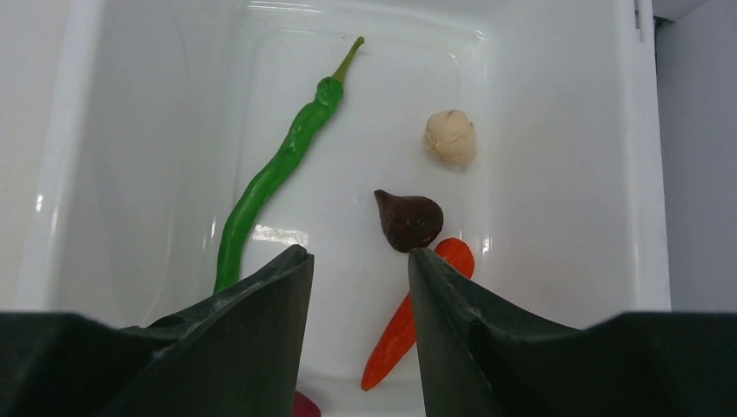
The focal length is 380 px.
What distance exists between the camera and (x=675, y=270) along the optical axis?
0.374 metres

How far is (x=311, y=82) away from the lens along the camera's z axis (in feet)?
1.118

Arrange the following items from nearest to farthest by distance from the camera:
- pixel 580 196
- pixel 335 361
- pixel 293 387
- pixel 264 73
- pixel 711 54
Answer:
pixel 293 387
pixel 580 196
pixel 335 361
pixel 264 73
pixel 711 54

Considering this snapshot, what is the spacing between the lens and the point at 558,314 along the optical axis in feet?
0.817

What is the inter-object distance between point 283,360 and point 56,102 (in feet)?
0.552

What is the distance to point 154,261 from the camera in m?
0.255

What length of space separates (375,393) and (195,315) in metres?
0.269

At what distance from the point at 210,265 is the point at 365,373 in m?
0.155

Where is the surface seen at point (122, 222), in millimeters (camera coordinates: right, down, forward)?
(-139, 9, 213)

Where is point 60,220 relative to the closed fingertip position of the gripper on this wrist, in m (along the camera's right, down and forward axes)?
(-0.136, -0.012, 0.019)

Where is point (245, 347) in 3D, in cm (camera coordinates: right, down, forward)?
(-2.2, 2.6, 7.0)

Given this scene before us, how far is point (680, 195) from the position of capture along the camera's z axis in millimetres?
388

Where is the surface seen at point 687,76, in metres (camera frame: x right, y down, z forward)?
(0.348, -0.141, 0.402)

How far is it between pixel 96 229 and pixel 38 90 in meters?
0.209

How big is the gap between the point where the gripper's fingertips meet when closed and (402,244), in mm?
155

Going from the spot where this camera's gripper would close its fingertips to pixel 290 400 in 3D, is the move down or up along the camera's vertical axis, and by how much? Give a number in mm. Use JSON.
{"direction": "down", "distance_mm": 40}

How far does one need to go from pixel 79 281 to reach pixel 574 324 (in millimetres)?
279

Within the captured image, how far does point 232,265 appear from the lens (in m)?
0.300

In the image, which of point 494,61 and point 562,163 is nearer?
point 562,163

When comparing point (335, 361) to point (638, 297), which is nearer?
point (638, 297)

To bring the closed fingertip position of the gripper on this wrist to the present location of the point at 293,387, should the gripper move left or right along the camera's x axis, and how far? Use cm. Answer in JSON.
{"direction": "left", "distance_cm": 2.0}

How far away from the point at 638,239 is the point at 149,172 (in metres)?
0.292

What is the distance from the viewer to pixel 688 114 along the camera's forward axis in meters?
0.394

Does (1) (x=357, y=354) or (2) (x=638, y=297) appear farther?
(1) (x=357, y=354)

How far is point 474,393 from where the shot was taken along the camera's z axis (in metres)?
0.067

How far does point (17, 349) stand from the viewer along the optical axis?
0.102 ft

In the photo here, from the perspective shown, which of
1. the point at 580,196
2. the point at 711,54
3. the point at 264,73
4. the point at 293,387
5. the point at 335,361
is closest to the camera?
the point at 293,387
